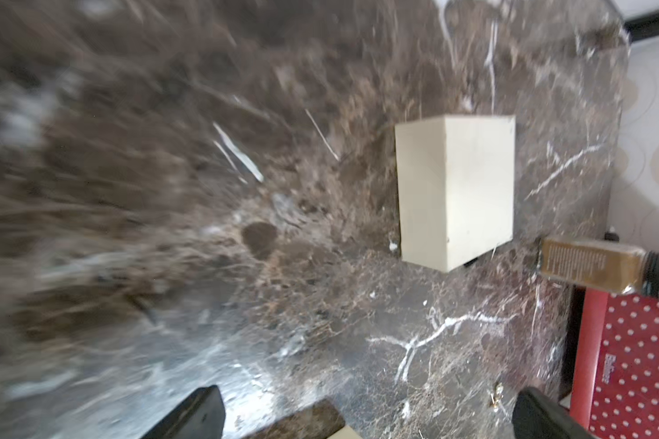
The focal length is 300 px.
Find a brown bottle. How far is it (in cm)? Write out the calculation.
Pixel: (609, 266)
Edges: (598, 289), (606, 241)
Size in the image = sqrt((606 - 598)^2 + (289 - 241)^2) = 49 px
Physical size ≈ 4.6 cm
Distance from the camera = focal length * physical size / size in the image = 300 * 4.6 / 49 = 28.2 cm
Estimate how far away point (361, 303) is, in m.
0.181
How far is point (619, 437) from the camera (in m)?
0.445
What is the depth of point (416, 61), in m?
0.183
